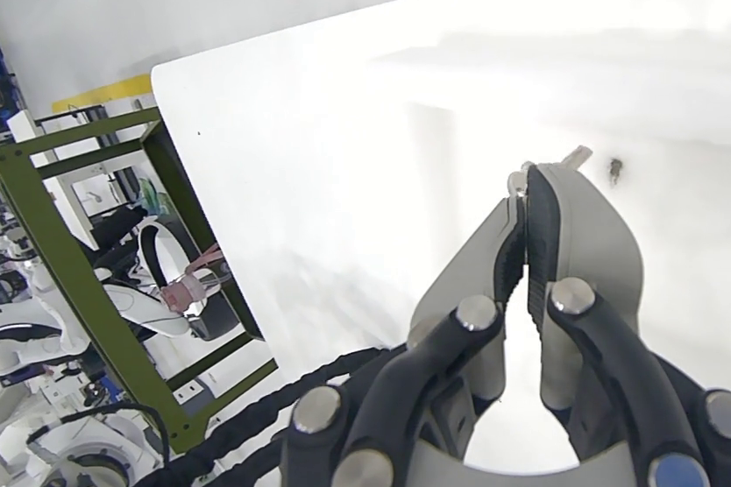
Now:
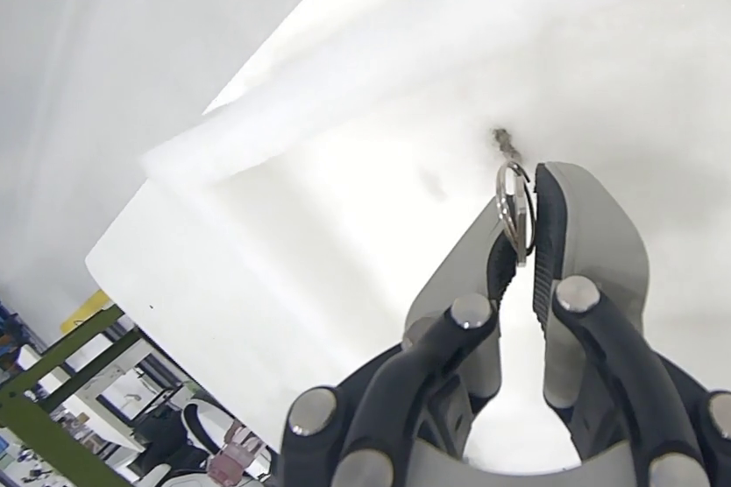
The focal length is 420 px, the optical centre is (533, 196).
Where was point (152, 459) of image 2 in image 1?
[102, 261]
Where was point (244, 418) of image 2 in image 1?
[229, 259]
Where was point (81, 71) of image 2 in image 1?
out of view
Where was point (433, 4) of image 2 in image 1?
[592, 38]
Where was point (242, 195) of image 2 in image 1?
[350, 89]
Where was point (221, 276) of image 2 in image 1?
[288, 139]
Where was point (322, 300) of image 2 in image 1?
[371, 196]
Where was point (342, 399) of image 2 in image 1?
on the gripper
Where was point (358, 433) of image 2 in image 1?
on the gripper
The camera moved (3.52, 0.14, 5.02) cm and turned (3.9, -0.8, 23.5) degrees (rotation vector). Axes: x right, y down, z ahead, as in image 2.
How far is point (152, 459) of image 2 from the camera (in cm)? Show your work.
In image 1: (102, 261)
Lens distortion: too large to triangulate
Estimated depth ~ 191.1 cm
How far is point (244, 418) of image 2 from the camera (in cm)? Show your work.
In image 1: (229, 259)
Lens distortion: too large to triangulate
Estimated depth ~ 53.3 cm
